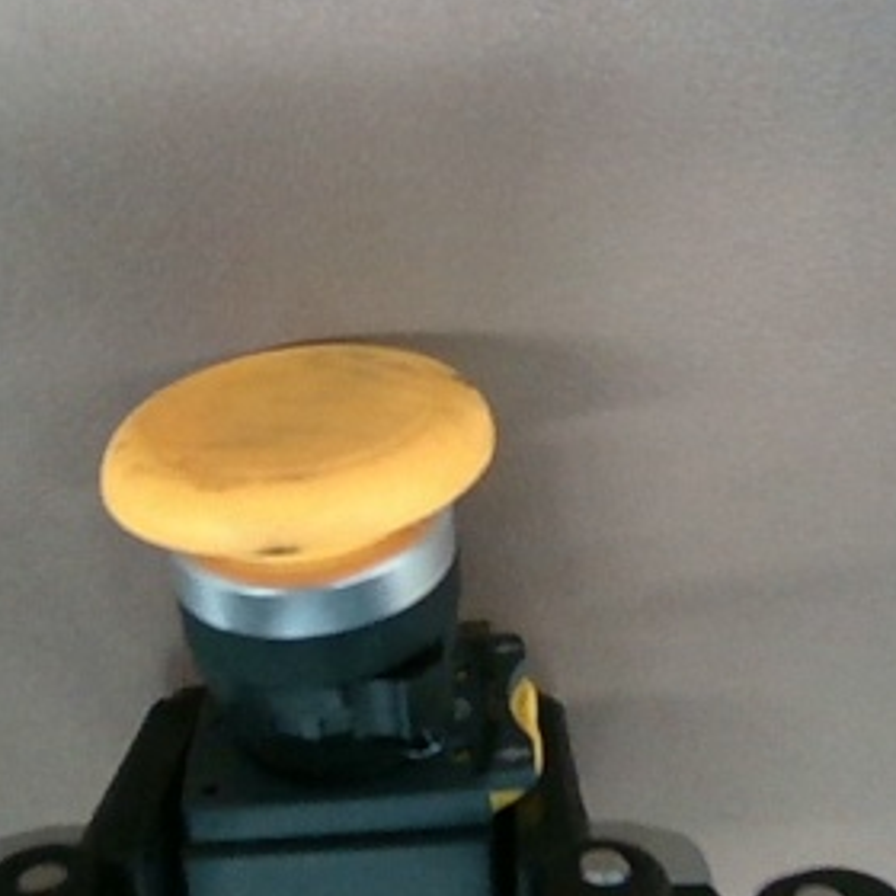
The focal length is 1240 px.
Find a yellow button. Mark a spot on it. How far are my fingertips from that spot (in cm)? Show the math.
Where the fingertips would meet: at (357, 770), depth ≈ 16.4 cm
Yellow button: at (286, 465), depth ≈ 11.7 cm
Ahead = object depth - fingertip depth = 11.7 - 16.4 = -4.7 cm
Right of the fingertips ≈ -0.4 cm
Down from the fingertips ≈ -4.7 cm
Straight-line distance = sqrt(ahead^2 + right^2 + down^2) = sqrt((-4.7)^2 + (-0.4)^2 + (-4.7)^2) = 6.7 cm
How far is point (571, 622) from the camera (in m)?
0.153
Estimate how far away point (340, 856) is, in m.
0.124
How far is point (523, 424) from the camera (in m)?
0.145
